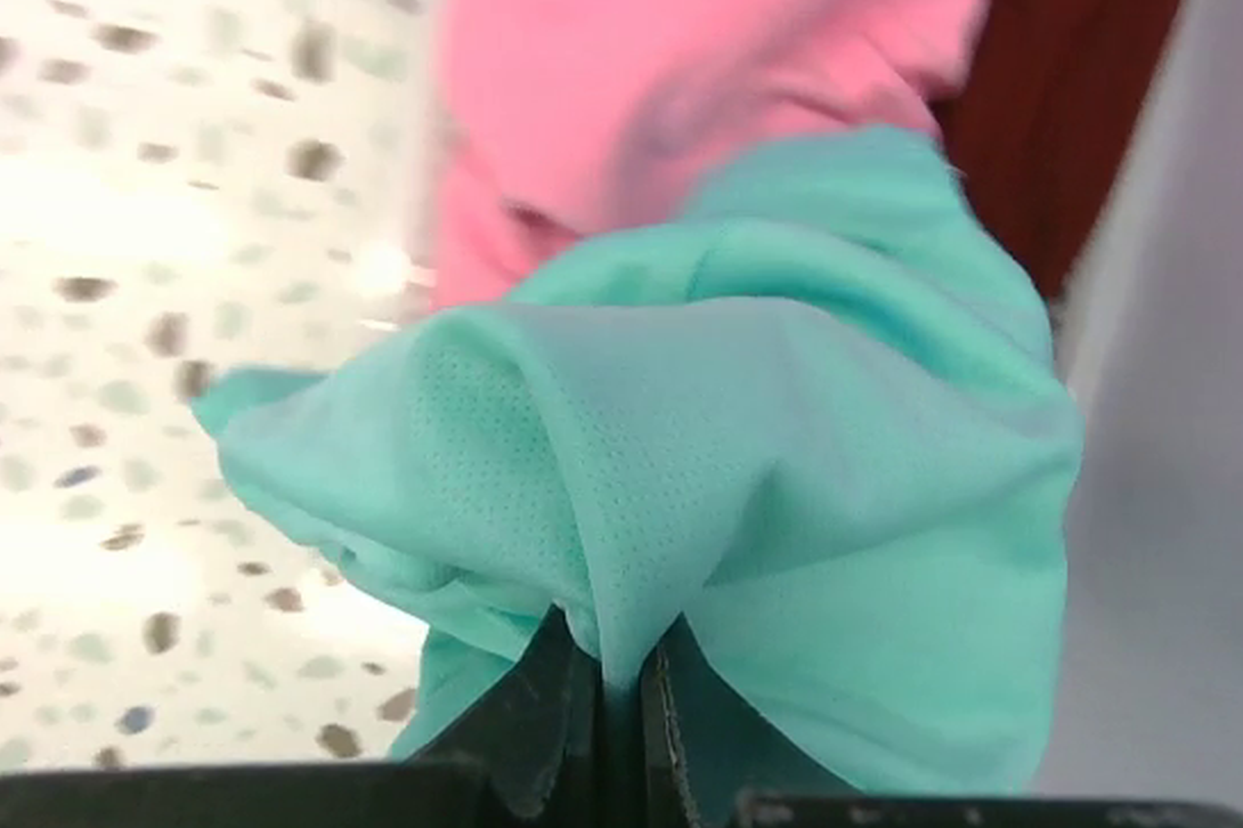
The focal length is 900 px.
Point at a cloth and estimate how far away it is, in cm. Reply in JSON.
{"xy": [614, 67], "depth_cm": 26.1}
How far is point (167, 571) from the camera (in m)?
0.418
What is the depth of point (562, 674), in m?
0.104
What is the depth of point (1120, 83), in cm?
31.4
